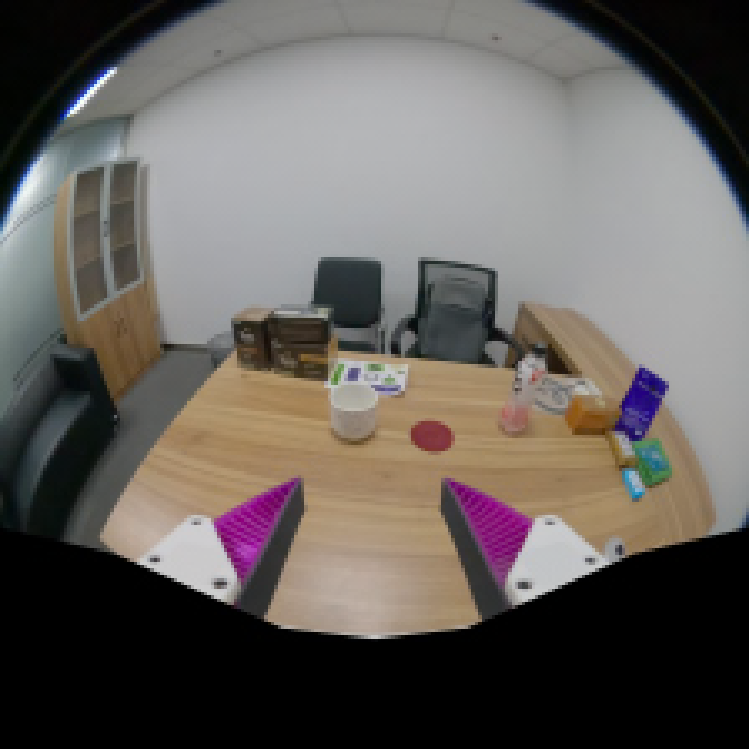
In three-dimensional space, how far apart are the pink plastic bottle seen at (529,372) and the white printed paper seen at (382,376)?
about 373 mm

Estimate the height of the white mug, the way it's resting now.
about 89 mm

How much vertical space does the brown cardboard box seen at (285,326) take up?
about 172 mm

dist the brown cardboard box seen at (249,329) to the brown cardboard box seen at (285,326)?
about 108 mm

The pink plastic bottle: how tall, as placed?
about 204 mm

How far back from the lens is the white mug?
about 597 mm

